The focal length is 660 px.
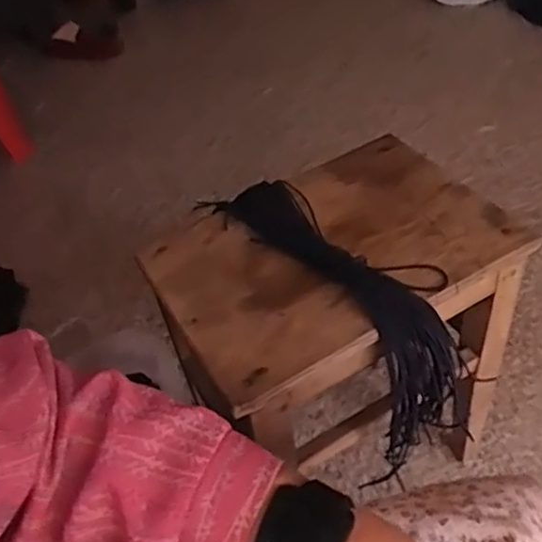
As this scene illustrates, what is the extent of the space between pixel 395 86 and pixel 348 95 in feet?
0.38

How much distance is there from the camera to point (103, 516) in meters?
0.30

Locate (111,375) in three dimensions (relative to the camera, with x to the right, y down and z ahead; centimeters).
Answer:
(-7.7, 5.1, 31.8)

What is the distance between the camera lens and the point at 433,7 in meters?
1.60

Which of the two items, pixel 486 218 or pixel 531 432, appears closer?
pixel 486 218

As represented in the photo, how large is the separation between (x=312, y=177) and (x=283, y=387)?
256mm

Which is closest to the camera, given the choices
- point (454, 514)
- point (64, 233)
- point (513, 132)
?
point (454, 514)

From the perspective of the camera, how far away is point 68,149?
145.7 cm

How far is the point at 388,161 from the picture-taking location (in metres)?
0.68

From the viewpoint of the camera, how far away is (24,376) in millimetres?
301

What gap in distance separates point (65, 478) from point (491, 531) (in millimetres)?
228

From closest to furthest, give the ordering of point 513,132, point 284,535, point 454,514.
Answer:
1. point 284,535
2. point 454,514
3. point 513,132

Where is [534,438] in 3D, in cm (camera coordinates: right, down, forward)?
(36.1, 22.8, 90.1)

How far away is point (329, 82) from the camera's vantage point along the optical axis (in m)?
1.38

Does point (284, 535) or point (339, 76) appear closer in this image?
point (284, 535)

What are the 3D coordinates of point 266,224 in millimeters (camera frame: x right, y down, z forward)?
(-4, -46, 642)

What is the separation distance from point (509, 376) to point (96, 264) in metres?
0.96

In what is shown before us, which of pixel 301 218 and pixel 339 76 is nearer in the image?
pixel 301 218

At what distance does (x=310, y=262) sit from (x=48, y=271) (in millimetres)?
1061

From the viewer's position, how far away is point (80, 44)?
1.53m

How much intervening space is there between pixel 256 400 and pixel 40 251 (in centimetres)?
110.5

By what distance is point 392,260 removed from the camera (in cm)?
59.7

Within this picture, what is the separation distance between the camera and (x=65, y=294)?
138.0cm
